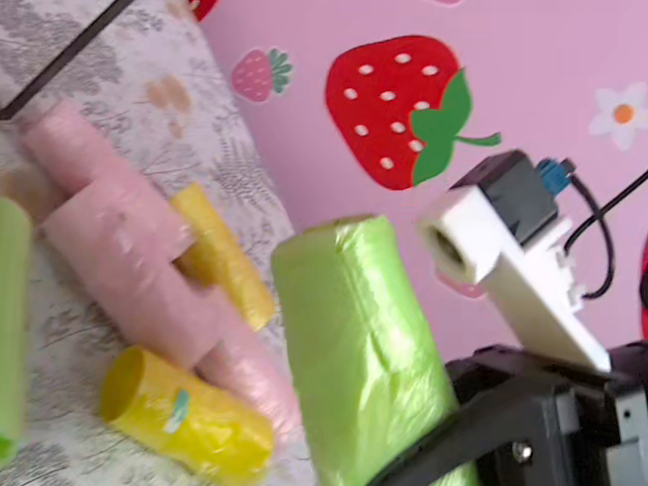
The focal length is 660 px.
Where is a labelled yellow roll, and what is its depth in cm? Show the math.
Position in the image: (165, 407)
Opposite edges: (107, 378), (266, 462)
Size in the image = √((266 − 107)² + (462 − 378)²) = 180 px
Real size ≈ 12.9 cm
Distance from the camera = focal length × real size ÷ size in the image = 660 × 12.9 ÷ 180 = 47.3 cm
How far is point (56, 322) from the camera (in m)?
0.448
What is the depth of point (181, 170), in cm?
65.2
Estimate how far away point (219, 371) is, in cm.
51.8
